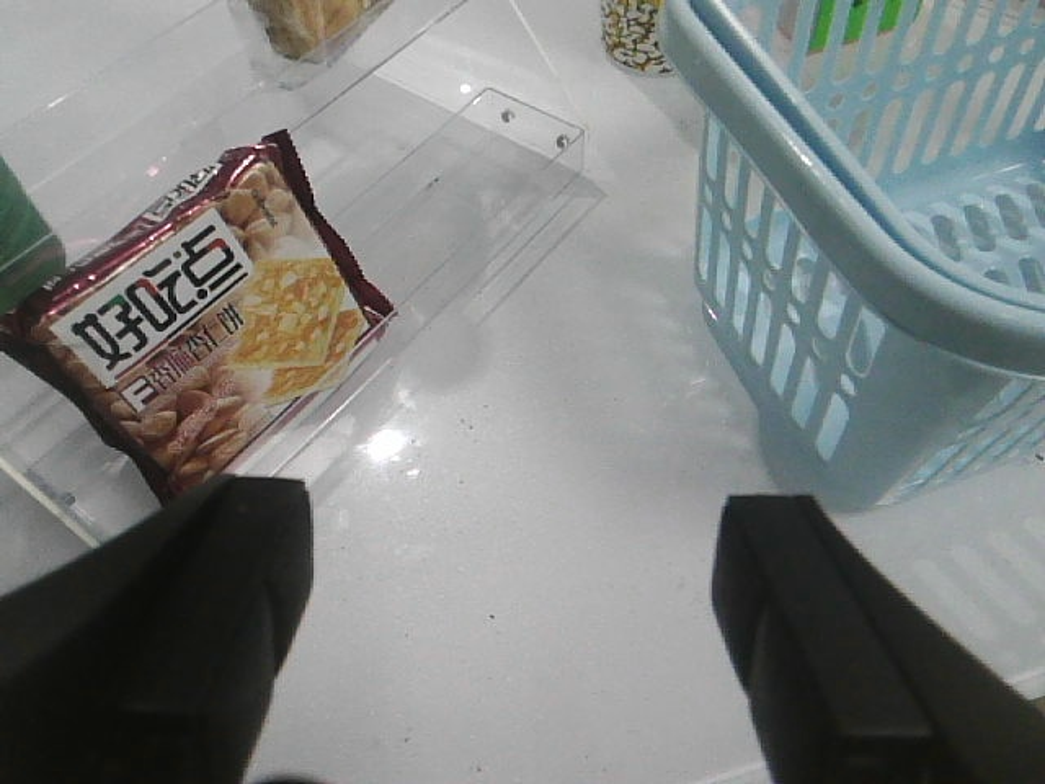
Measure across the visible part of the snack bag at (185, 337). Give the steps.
Actual size ≈ 13.7 cm
Opposite edges: (85, 413), (331, 229)
Size in the image = √((331 − 85)² + (413 − 229)²) = 307 px
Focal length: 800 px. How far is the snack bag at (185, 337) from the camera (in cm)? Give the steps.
Distance = focal length × actual size ÷ size in the image = 800 × 13.7 ÷ 307 = 35.7 cm
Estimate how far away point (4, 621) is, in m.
0.073
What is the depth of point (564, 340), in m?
0.447
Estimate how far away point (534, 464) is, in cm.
40.3
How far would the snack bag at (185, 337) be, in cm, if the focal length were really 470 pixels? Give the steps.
Distance = focal length × actual size ÷ size in the image = 470 × 13.7 ÷ 307 = 21.0 cm
